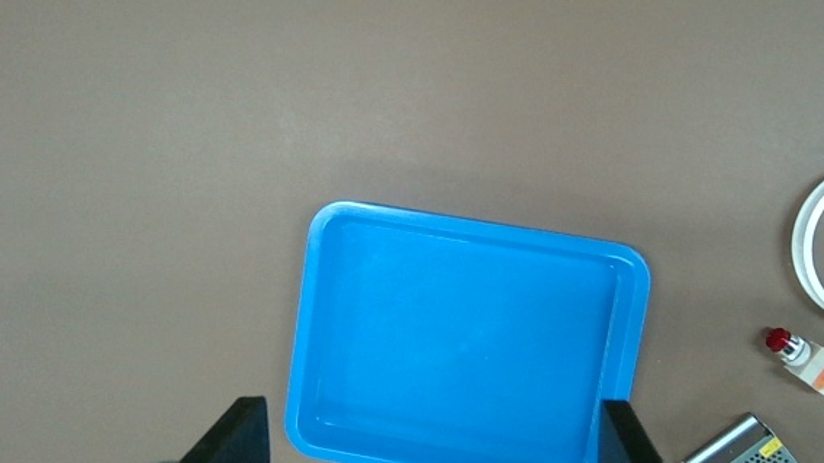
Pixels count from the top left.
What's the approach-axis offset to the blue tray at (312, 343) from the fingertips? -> 0.393 metres
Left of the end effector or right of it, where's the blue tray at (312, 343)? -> left
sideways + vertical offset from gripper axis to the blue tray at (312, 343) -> 0.147 metres left; 0.098 metres down
